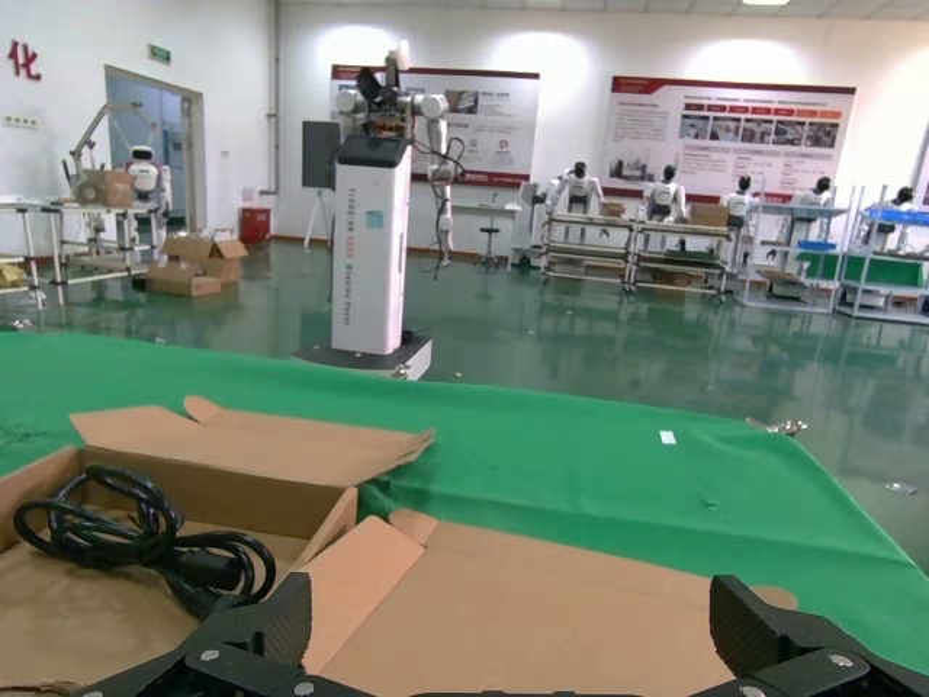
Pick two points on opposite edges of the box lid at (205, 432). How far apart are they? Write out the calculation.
True span ≈ 32.7 cm
Edges: (75, 414), (405, 462)
Apparent span = sqrt((405 - 75)^2 + (462 - 414)^2) = 333 px
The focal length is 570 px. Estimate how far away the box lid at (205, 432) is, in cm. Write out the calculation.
Distance from the camera = focal length * true span / apparent span = 570 * 32.7 / 333 = 56.0 cm
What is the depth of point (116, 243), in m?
4.97
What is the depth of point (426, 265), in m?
6.24
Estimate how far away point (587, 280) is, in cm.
621.6
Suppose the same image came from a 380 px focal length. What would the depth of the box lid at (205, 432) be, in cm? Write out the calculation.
Distance from the camera = focal length * true span / apparent span = 380 * 32.7 / 333 = 37.3 cm
